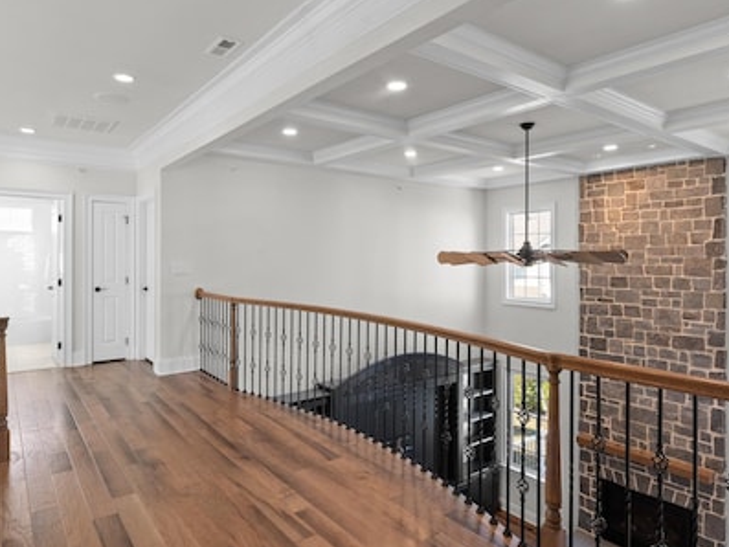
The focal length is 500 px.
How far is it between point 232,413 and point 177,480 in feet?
4.11

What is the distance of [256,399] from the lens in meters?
4.71

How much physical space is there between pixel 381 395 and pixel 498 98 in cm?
452

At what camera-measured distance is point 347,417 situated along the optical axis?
21.2ft

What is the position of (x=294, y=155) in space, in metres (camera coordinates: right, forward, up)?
(-0.94, 6.42, 1.56)

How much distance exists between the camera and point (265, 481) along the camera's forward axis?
301cm

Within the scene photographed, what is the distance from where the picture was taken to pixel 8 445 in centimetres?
315

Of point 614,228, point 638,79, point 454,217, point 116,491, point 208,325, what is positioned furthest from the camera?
point 454,217

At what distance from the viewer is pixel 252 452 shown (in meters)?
3.44

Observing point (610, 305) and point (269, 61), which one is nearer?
point (269, 61)

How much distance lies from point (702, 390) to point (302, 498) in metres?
2.03

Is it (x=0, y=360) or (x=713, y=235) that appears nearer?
(x=0, y=360)

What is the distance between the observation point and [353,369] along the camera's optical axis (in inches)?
280

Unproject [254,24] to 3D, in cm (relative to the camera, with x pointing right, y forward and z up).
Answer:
(-68, 293, 151)

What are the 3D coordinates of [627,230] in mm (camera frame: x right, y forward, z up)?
(3565, 7063, 600)

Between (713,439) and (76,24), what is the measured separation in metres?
7.42

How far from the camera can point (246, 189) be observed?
621cm

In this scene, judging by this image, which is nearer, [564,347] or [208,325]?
[208,325]

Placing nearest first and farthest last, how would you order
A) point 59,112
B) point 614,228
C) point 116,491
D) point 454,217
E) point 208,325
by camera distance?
point 116,491
point 59,112
point 208,325
point 614,228
point 454,217

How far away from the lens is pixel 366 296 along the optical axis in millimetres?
7525

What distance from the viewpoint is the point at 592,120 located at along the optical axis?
16.9ft

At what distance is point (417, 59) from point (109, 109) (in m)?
2.96

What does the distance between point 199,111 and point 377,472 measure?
3.39 m
